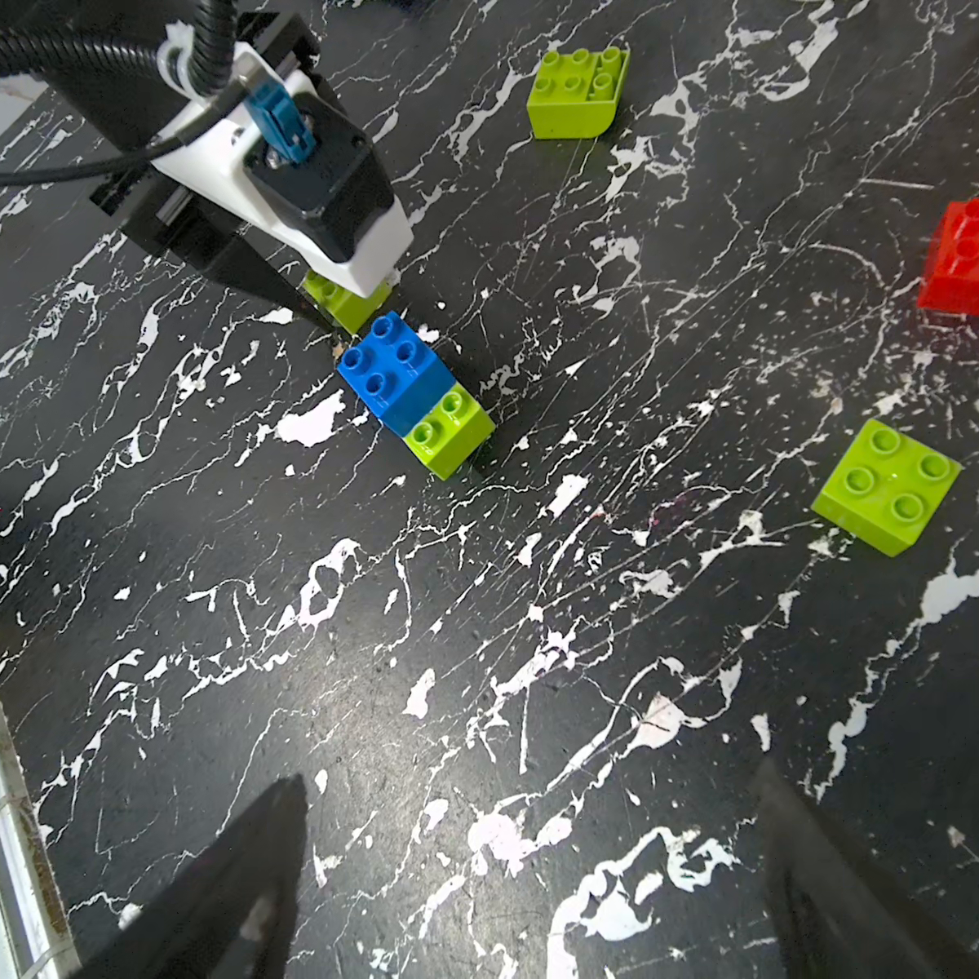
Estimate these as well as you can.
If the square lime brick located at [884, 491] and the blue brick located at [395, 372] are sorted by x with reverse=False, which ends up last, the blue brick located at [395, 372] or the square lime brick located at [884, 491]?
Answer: The square lime brick
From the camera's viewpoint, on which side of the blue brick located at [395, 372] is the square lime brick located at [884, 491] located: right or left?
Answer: Right
